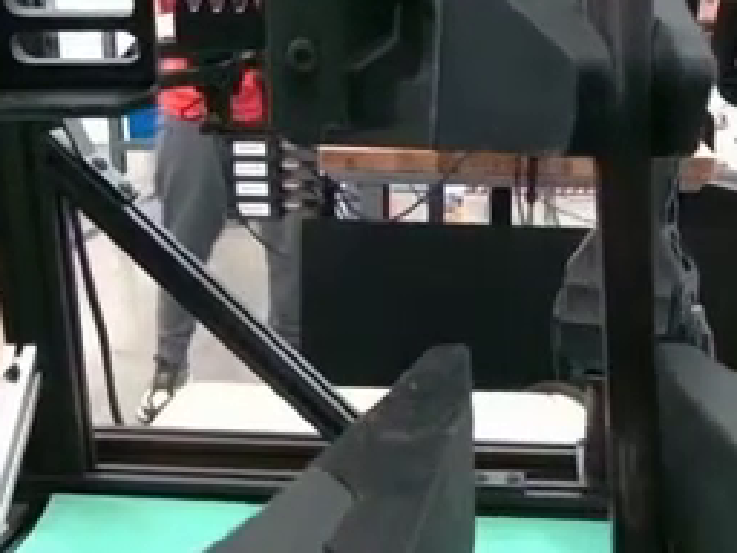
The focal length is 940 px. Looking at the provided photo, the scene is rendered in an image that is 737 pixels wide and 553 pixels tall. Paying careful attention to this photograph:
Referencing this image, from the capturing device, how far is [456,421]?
8.3 centimetres

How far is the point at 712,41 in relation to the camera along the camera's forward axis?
190 mm

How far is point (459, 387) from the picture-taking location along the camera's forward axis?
3.61 inches

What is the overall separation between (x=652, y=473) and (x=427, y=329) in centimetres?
180.0

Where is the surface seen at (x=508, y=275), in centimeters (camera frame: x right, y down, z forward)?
(28.2, -0.4, 183.1)

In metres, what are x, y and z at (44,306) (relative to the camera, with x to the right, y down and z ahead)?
(-0.197, 0.018, 0.599)

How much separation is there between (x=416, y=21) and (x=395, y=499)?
9.7 centimetres

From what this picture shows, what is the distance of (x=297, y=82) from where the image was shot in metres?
0.16

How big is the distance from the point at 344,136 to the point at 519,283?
170.0 cm

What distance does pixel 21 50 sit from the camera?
0.17 meters

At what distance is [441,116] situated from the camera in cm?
12.7

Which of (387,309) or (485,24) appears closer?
(485,24)

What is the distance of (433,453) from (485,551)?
49.3 centimetres

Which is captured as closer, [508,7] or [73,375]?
[508,7]

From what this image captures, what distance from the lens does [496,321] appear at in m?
1.86

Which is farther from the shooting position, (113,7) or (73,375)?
(73,375)

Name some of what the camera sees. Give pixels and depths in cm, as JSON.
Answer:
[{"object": "slim black spoon", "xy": [617, 168], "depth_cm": 9.9}]

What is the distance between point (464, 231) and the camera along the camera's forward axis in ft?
6.00
